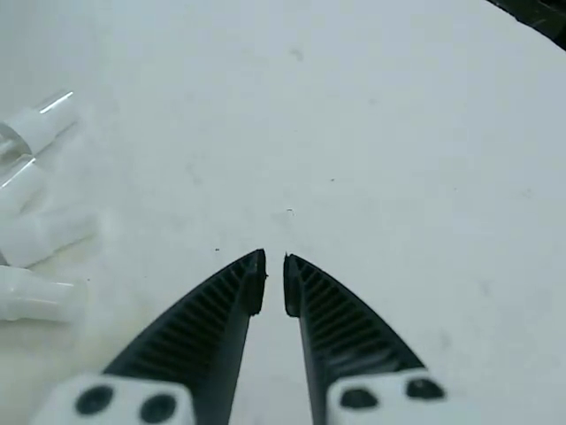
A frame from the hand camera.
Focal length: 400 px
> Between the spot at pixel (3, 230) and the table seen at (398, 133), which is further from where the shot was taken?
The table seen at (398, 133), it's more distant.
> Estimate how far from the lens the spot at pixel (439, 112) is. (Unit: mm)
300 mm, roughly.
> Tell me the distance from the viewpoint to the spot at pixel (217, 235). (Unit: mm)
217 mm.
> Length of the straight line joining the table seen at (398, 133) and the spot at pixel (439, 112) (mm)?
Somewhere around 44 mm.
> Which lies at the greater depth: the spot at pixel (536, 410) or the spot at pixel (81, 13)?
Probably the spot at pixel (81, 13).
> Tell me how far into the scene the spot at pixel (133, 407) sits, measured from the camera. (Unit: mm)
Approximately 69 mm.
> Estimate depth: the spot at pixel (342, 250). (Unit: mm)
223 mm from the camera.
